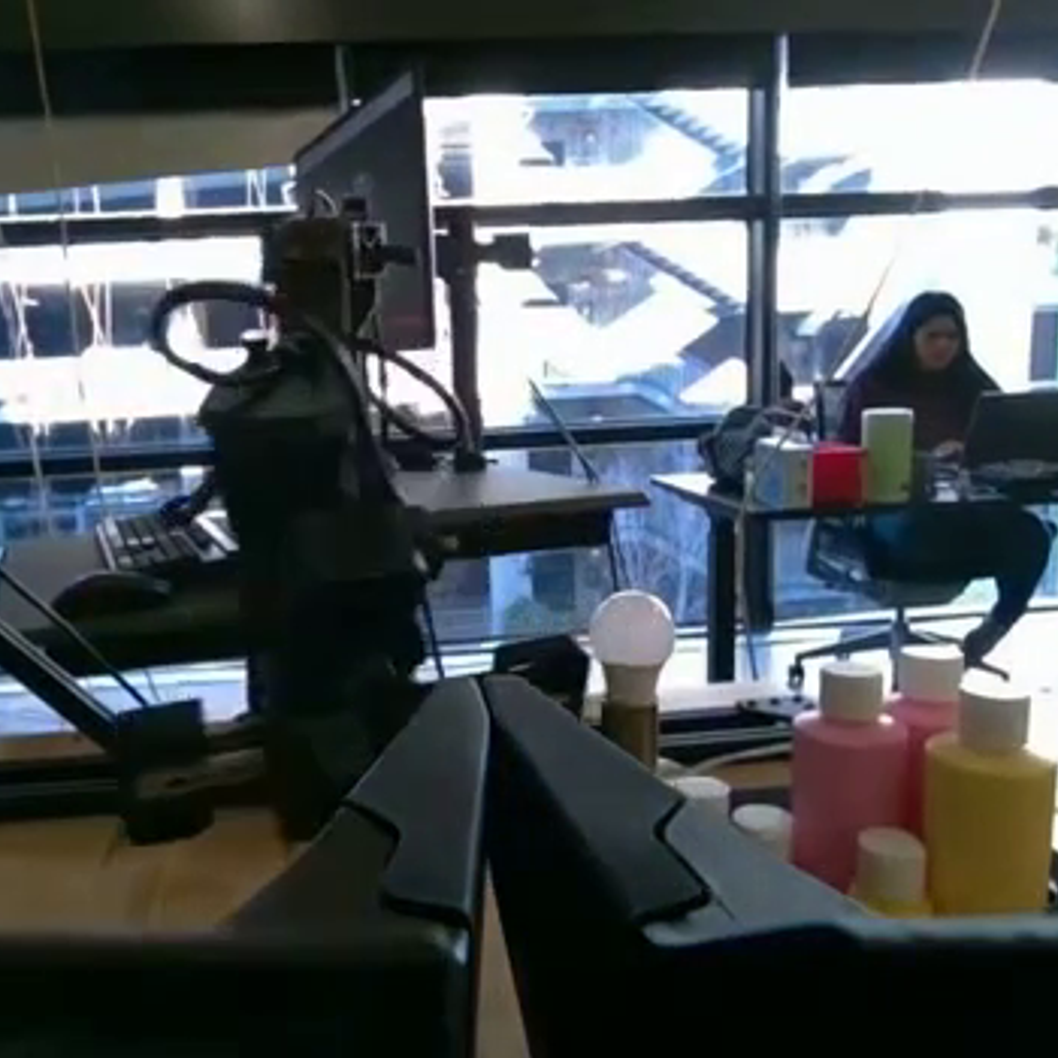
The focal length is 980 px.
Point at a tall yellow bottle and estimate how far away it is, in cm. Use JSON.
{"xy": [993, 781], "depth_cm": 40.0}
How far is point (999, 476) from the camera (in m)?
2.429
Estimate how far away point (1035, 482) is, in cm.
237.9
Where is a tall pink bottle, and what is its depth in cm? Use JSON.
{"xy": [850, 742], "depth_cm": 43.8}
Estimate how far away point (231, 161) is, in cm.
340.1
